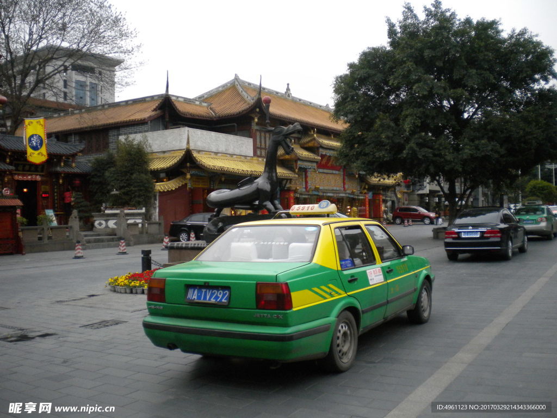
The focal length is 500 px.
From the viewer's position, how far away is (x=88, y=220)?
2722 centimetres

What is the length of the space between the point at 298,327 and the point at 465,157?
1650 cm

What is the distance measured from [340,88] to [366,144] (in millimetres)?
2824

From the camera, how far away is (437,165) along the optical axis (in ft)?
66.4

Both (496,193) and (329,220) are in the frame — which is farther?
(496,193)

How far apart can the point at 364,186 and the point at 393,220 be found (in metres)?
4.29

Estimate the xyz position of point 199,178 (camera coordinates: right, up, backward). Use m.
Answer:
(-4.44, 1.70, -27.97)

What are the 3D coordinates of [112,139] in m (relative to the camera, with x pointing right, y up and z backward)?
(-9.91, 4.15, -29.66)

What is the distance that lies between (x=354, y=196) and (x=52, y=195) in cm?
2385

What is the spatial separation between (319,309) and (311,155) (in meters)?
30.6

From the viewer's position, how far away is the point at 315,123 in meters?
35.6

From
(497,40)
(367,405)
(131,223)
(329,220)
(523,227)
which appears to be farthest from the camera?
(131,223)

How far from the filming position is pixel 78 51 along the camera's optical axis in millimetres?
24703

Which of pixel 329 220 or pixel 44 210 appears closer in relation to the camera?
pixel 329 220

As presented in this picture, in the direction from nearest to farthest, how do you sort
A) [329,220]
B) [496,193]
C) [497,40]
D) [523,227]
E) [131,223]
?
[329,220] < [523,227] < [497,40] < [131,223] < [496,193]

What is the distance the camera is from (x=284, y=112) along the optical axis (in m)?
33.8

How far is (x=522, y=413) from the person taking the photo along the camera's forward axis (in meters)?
3.60

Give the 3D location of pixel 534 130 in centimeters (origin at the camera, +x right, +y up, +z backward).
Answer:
(988, 301, -1908)

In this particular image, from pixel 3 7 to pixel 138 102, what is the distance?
9.62 m

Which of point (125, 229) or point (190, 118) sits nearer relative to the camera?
point (125, 229)

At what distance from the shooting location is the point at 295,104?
39.0 m

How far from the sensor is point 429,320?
671 cm

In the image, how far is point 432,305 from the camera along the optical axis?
7754 millimetres
